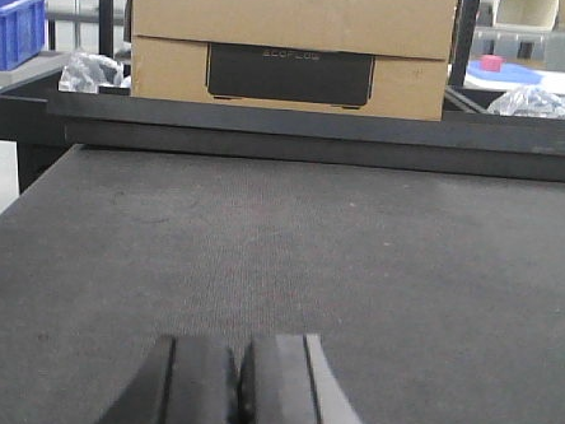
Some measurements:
Q: From the camera, how far is the point at (113, 262) in cm? Reply in plain English.
A: I'd estimate 57.5 cm.
Q: Tell me if the point at (382, 91) is nearer to the camera than 50 cm.
A: no
Q: In this picture, how far from the camera is the point at (368, 228) in cm? Reply in plain English.
A: About 71.4 cm from the camera.
Q: whether the point at (54, 78) is farther from the viewer than the point at (242, 304)
A: yes
Q: So how far away from us is the point at (533, 332) in this picture in cm? Reply in plain English.
A: The point at (533, 332) sits about 53.4 cm away.
Q: Looking at this photo, what's the depth of the point at (169, 385) in cm? Reply in plain English.
A: Close to 9.3 cm.
Q: Determine the distance from the point at (54, 78) to the point at (113, 262). (Unit: cm) Reply in plain English.
A: approx 87.4 cm
